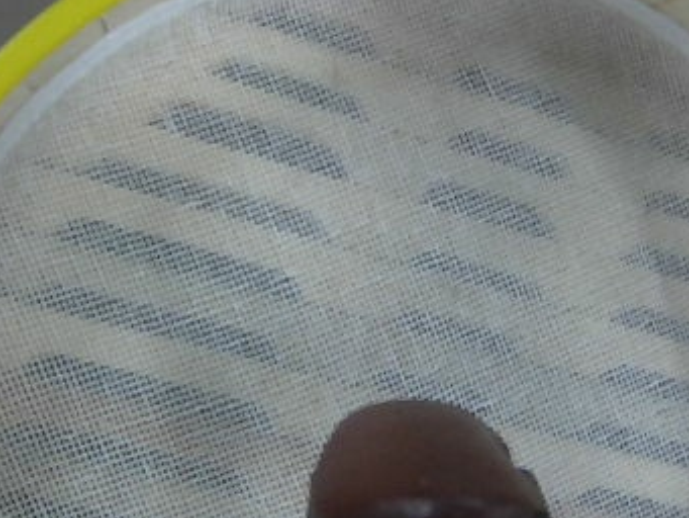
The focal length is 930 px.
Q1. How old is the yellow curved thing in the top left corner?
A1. I can't tell its age from a photo.

Q2. How far is the point at (x=445, y=385) from me, looking through this camera? Answer in millimeters.
A2. 205

Q3. What's the spatial distance between the spot at (x=423, y=504) and the point at (x=599, y=181)? Answer in millimeters.
A3. 106

Q4. Calculate the distance from the point at (x=445, y=385) to the point at (x=467, y=482). Answer in millimeters.
A4. 72

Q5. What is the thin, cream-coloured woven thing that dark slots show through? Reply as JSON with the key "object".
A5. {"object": "cloth"}

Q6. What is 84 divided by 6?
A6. 84 divided by 6 is 14.

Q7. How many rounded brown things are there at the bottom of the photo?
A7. Just one.

Q8. Checking: how far is the spot at (x=423, y=504) from my camera right now? Answer in millimeters.
A8. 130

